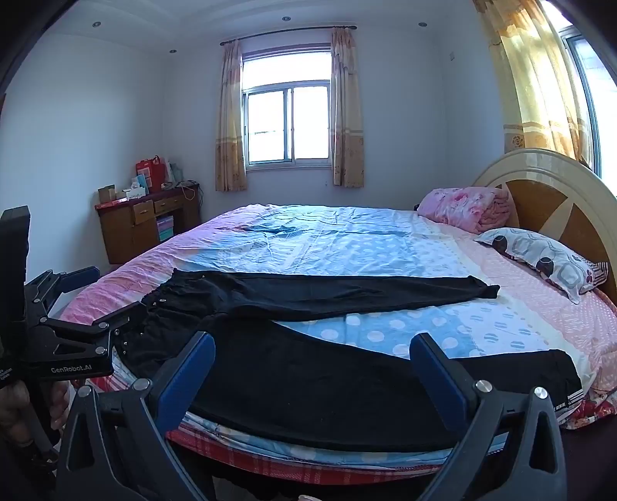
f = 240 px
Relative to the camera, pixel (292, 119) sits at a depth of 224 cm.
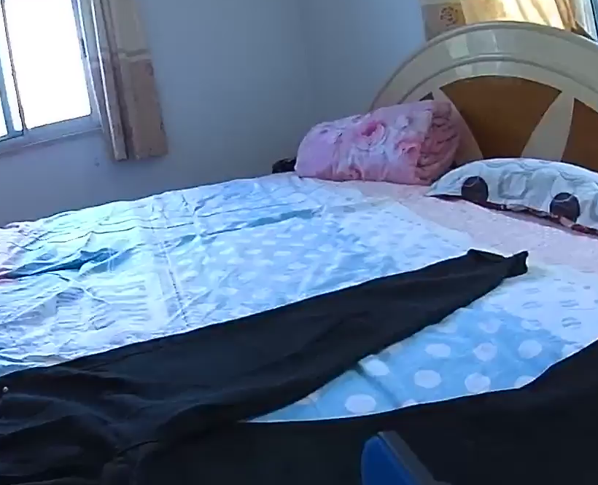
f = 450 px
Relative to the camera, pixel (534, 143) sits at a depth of 131 cm.
